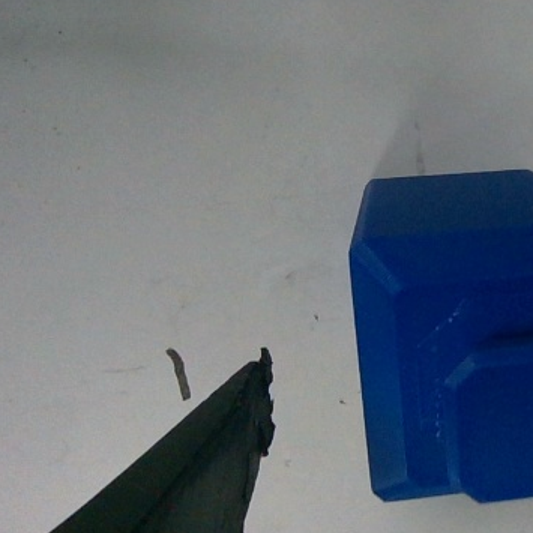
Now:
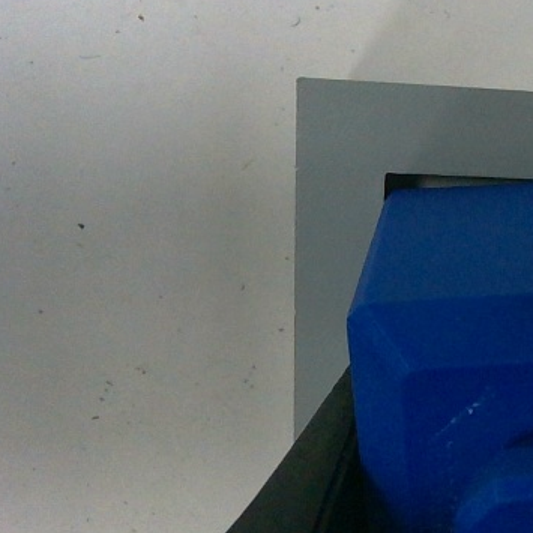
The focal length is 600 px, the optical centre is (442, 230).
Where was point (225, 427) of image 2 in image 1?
out of view
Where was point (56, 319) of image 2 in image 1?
out of view
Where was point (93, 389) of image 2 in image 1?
out of view
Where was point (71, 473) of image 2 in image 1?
out of view
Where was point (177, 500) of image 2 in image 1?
[32, 104]
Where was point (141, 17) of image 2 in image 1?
out of view
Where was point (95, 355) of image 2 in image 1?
out of view
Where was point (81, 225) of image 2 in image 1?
out of view
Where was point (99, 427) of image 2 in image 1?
out of view
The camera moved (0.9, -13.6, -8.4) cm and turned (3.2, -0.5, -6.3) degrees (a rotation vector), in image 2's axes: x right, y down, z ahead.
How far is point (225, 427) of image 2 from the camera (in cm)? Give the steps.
In image 1: out of view, so can't triangulate
Depth by eye ~ 22.4 cm
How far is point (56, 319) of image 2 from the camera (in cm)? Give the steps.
In image 1: out of view, so can't triangulate
Depth by eye ~ 21.1 cm
